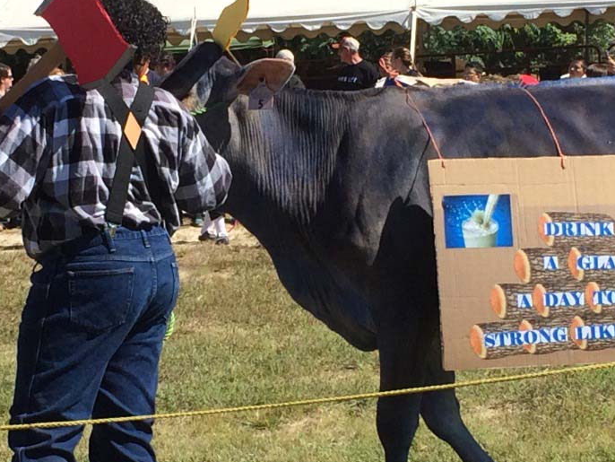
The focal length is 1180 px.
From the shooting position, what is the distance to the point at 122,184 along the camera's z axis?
11.1 feet

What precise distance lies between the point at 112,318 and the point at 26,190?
46cm

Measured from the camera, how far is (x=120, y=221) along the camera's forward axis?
134 inches

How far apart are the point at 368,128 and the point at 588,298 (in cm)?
106

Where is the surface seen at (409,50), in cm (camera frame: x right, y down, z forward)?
(118, -210, 1378)

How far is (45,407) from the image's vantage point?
11.4 ft

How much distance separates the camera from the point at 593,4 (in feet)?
48.2

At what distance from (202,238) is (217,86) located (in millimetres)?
8237

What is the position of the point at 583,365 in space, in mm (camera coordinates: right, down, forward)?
(1046, 511, 4528)

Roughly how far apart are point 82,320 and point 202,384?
11.7ft

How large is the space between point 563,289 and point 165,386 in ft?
10.7

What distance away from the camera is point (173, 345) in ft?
26.0

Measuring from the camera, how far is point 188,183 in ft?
12.0

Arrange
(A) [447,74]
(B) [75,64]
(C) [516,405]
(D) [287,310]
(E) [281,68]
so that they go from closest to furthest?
1. (B) [75,64]
2. (E) [281,68]
3. (C) [516,405]
4. (D) [287,310]
5. (A) [447,74]

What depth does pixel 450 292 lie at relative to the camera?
13.7ft

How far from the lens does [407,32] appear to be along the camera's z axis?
18786 mm

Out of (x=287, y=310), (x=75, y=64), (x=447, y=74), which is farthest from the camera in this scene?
(x=447, y=74)

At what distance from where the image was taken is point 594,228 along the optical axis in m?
4.30

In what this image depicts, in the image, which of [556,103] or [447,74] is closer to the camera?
[556,103]

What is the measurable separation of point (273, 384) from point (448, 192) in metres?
2.94

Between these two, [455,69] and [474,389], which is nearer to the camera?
[474,389]

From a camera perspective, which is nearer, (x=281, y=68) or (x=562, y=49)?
(x=281, y=68)

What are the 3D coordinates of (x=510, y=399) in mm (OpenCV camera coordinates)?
(1109, 922, 6498)
